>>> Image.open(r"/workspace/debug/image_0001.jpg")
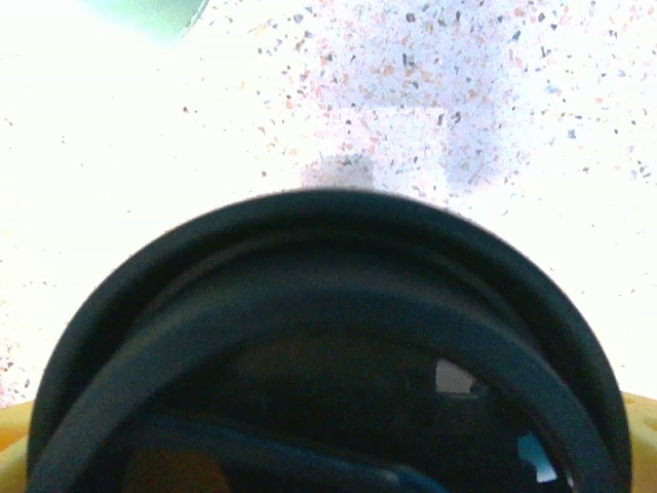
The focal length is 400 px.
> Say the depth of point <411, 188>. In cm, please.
16.0 cm
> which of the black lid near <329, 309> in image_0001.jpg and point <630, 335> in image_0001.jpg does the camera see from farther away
point <630, 335> in image_0001.jpg
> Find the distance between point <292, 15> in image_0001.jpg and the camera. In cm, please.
15.2 cm
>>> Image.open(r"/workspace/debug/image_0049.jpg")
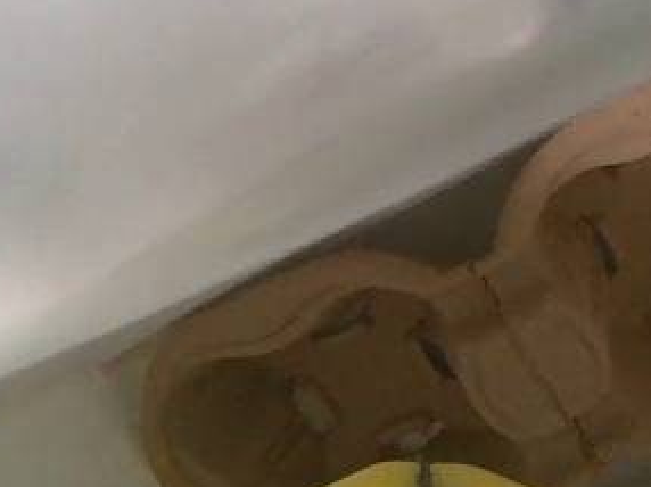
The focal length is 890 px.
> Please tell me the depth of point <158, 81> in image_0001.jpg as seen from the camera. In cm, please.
15.6 cm
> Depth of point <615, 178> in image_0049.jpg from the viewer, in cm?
24.3 cm
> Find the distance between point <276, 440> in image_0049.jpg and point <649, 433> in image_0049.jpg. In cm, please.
10.6 cm
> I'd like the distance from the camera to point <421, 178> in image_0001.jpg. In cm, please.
16.0 cm
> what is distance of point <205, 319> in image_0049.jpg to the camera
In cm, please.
23.8 cm
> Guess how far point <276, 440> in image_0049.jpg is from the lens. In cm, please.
26.9 cm
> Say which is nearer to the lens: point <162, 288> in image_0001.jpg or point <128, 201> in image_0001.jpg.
point <162, 288> in image_0001.jpg
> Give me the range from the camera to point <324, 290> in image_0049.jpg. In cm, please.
23.0 cm
